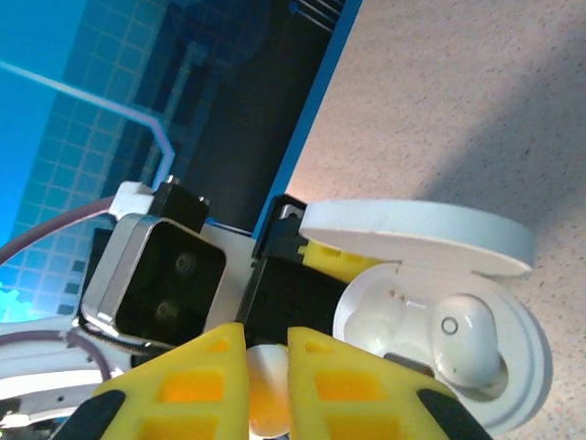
If the photo were a map with north at the top, would the earbud at x=463, y=323 be south of the lid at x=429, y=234?
yes
If you slide a card upward over the picture from the bottom, which of the earbud at x=463, y=323 or the lid disappears sooner?
the earbud
